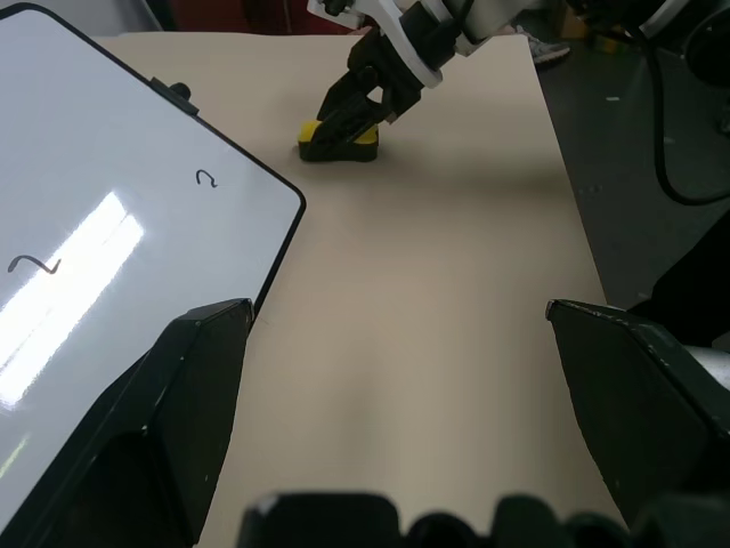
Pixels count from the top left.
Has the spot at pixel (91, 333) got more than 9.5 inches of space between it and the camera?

no

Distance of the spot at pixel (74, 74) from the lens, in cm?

The distance between the lens and the spot at pixel (74, 74) is 24.5 centimetres.

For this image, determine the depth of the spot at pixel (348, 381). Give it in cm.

The spot at pixel (348, 381) is at a depth of 23.1 centimetres.

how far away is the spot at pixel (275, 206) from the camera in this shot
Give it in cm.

The z-distance from the camera to the spot at pixel (275, 206) is 30.4 centimetres.

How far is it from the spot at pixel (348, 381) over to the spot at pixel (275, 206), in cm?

The spot at pixel (348, 381) and the spot at pixel (275, 206) sit about 13.6 centimetres from each other.

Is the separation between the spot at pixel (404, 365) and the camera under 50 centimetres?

yes

